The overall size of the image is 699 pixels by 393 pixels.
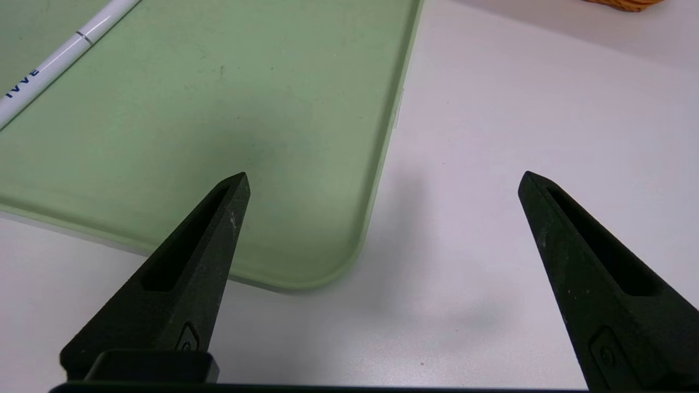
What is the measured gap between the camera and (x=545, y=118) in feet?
0.776

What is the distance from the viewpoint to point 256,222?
192 millimetres

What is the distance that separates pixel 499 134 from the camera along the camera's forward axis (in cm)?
22.9

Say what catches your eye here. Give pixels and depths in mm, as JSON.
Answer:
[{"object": "pen", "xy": [60, 52], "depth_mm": 197}]

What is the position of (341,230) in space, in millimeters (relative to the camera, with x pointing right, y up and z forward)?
(-6, -17, 196)

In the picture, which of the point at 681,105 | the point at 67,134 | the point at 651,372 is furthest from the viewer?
the point at 681,105

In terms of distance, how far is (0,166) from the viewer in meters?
0.183

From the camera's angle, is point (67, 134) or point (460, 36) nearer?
point (67, 134)

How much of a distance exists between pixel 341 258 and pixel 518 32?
0.209 metres

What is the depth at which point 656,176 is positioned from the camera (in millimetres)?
233

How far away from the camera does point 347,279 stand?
0.628 ft

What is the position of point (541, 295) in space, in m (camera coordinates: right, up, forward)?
(0.108, -0.055, 0.201)

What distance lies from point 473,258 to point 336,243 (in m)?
0.079

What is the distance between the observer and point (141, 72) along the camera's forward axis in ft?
0.684

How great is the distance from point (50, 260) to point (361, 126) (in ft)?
0.585

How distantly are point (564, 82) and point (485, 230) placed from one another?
0.128 metres

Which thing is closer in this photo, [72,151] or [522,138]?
[72,151]

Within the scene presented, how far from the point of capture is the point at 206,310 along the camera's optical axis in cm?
8.5
